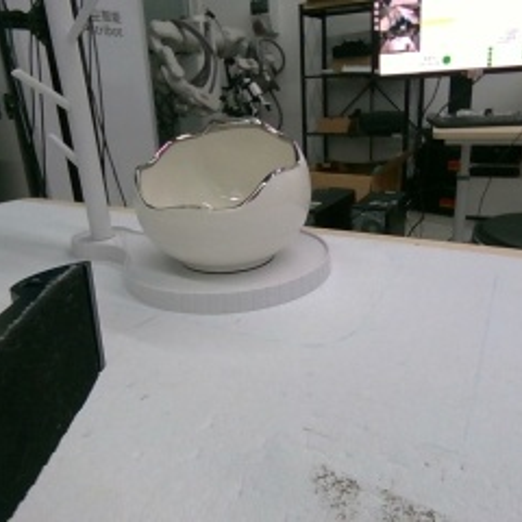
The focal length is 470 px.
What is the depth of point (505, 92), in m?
2.60
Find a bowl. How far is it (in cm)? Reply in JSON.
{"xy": [225, 190], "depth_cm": 40.6}
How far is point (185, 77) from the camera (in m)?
2.85
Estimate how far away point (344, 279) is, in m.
0.36
